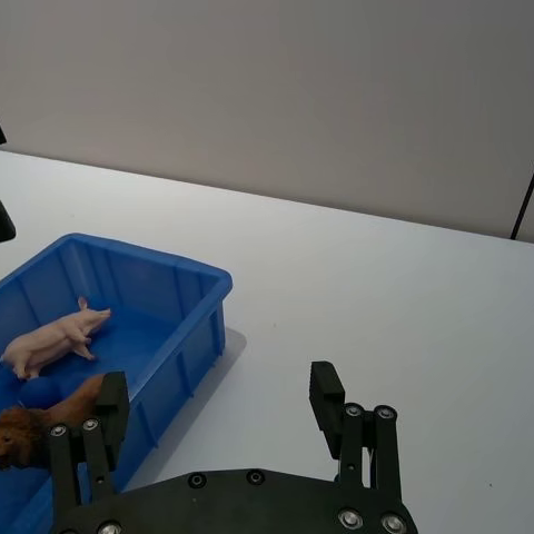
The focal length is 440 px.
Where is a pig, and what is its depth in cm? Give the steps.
Pixel: (60, 339)
Endpoints: (14, 372), (110, 315)
Apparent size = √((110 - 14)² + (372 - 315)²) = 112 px
Physical size ≈ 9.0 cm
Distance from the camera = focal length · physical size / apparent size = 440 · 9.0 / 112 = 35.4 cm
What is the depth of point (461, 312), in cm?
37.2
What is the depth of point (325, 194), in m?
0.54
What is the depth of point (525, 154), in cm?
40.2
